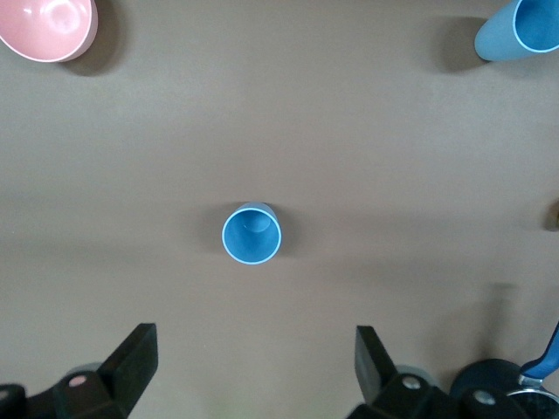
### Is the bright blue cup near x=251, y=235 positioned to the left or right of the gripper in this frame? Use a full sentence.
Relative to the gripper, the bright blue cup near x=251, y=235 is on the left.

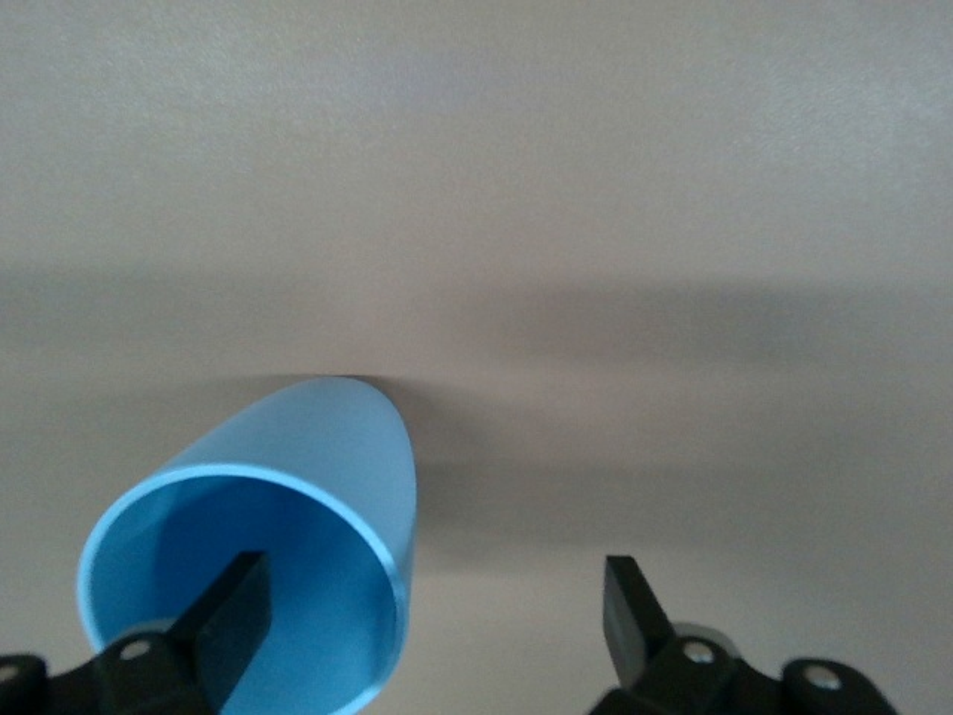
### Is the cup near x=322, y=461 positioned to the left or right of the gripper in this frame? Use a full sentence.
Relative to the gripper, the cup near x=322, y=461 is on the left.

